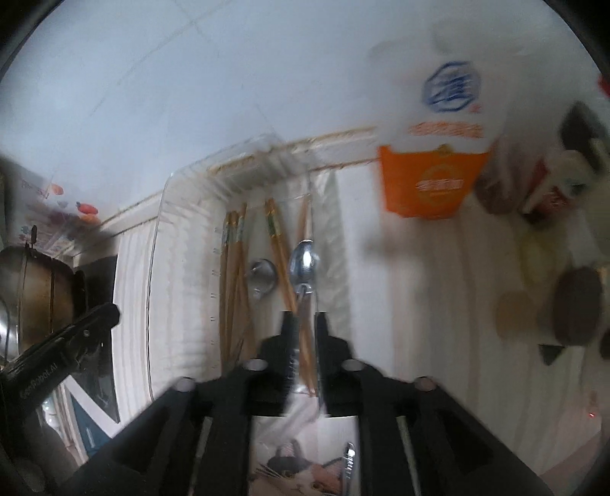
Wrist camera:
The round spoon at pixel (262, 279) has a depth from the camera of 265 mm.
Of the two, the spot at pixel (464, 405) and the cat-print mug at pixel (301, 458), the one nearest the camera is the spot at pixel (464, 405).
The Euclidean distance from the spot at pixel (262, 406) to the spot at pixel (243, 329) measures 209 mm.
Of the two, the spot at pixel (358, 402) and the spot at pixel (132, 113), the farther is the spot at pixel (132, 113).
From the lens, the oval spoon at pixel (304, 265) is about 252 mm away.
